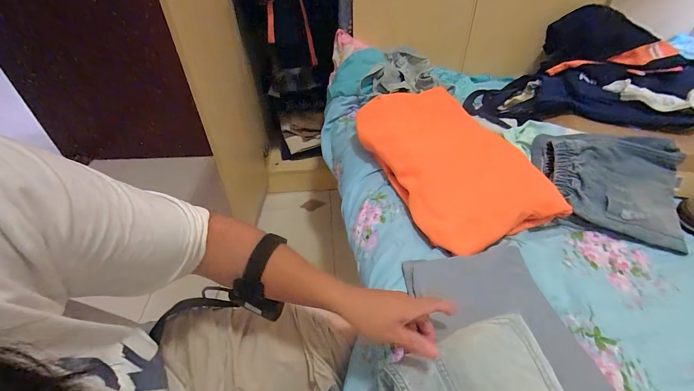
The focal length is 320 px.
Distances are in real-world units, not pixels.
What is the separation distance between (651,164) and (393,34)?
3.459 ft

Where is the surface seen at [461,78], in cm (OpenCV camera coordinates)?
(36.2, -37.1, 99.8)

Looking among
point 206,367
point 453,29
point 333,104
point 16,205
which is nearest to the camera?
point 16,205

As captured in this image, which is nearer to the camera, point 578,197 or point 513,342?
point 513,342

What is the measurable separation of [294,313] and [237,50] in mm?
1053

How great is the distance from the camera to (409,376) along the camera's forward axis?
1.094 ft

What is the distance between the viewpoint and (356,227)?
605 millimetres

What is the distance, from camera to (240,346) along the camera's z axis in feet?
1.40

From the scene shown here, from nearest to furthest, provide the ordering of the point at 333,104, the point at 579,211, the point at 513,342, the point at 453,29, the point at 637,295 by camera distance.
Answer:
1. the point at 513,342
2. the point at 637,295
3. the point at 579,211
4. the point at 333,104
5. the point at 453,29

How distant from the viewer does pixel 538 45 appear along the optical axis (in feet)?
4.05

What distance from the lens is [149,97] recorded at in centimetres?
75.5

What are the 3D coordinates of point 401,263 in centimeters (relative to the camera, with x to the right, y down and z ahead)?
(8.5, 10.7, 49.4)

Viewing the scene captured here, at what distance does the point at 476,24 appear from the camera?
1.19 m

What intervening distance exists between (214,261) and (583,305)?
1.641 ft

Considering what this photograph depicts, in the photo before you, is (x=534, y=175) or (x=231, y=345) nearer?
(x=231, y=345)

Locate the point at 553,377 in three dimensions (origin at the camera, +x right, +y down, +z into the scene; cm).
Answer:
(22.3, 19.7, 34.1)

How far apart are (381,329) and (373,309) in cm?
2.1

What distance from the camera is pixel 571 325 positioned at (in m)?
0.43

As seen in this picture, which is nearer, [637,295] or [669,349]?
[669,349]

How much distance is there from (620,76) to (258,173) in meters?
1.19

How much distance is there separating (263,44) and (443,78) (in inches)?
24.99

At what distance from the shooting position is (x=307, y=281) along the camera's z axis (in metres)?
0.35

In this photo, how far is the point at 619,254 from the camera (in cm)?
52.7
